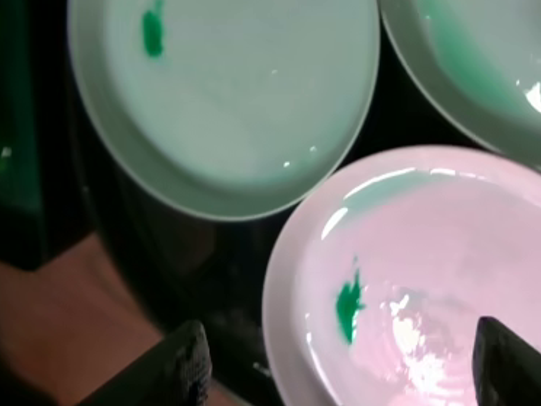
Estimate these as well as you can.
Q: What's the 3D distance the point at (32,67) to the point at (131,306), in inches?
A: 6.9 in
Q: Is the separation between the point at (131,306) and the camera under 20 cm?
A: no
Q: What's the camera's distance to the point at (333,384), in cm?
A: 26.6 cm
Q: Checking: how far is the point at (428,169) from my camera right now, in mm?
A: 203 mm
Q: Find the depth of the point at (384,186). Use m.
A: 0.220 m
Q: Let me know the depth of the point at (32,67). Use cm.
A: 28.2 cm
